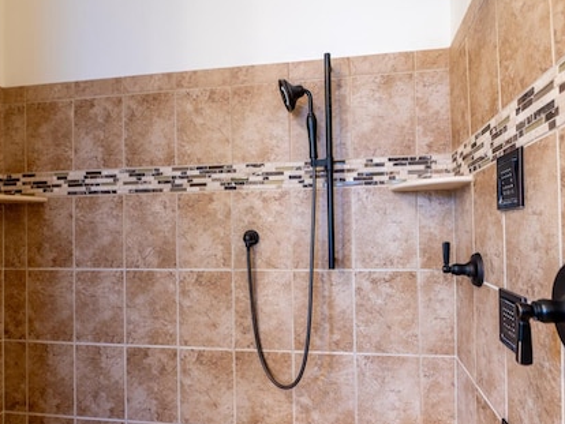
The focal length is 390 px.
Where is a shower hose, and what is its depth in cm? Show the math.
Location: (254, 315)
Endpoints: (276, 386), (314, 173)
Apparent size = sqrt((314 - 276)^2 + (386 - 173)^2) = 216 px
Physical size: about 69.5 cm
Depth = focal length * physical size / apparent size = 390 * 69.5 / 216 = 125.5 cm
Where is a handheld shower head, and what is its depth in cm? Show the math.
Location: (311, 116)
Endpoints: (285, 79), (318, 156)
Apparent size = sqrt((318 - 285)^2 + (156 - 79)^2) = 84 px
Physical size: about 24.9 cm
Depth = focal length * physical size / apparent size = 390 * 24.9 / 84 = 115.6 cm
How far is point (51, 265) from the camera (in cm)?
137.5
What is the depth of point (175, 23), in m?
1.338
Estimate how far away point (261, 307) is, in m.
1.271
